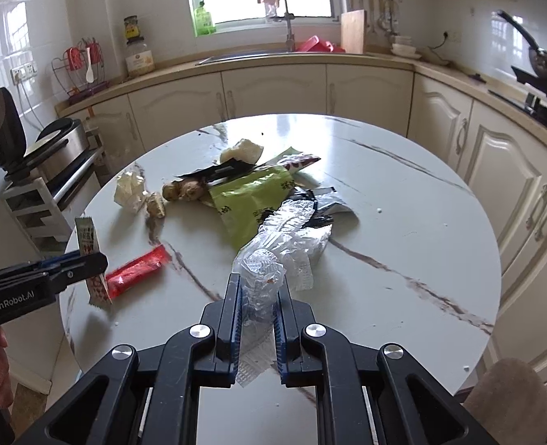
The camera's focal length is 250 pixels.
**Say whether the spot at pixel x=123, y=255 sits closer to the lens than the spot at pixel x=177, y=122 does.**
Yes

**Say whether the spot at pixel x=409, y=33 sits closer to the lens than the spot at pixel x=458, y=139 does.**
No

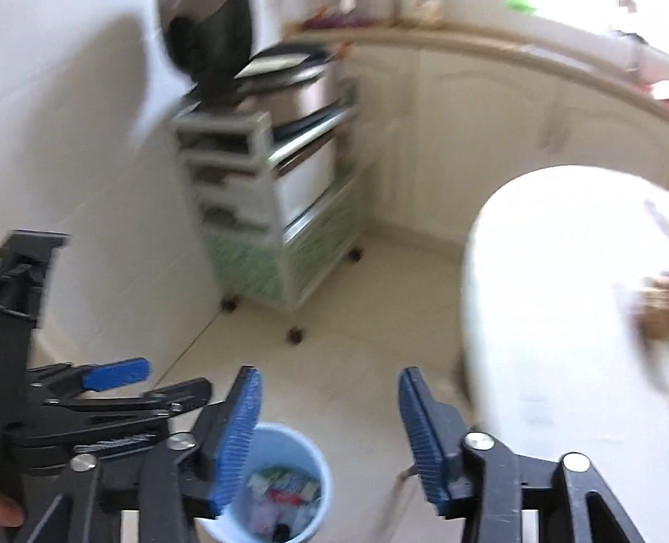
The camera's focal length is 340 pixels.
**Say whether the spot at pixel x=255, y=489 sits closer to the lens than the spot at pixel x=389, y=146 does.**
Yes

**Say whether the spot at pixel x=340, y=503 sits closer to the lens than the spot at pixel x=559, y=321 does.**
No

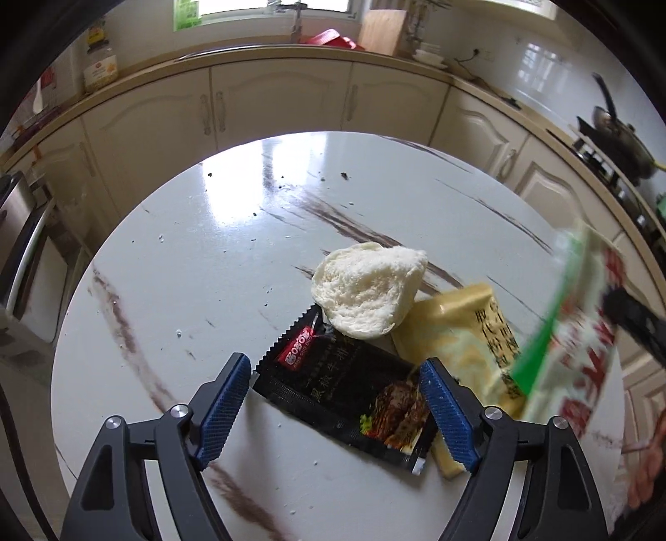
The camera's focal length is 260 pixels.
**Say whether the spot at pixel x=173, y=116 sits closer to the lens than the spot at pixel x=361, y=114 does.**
Yes

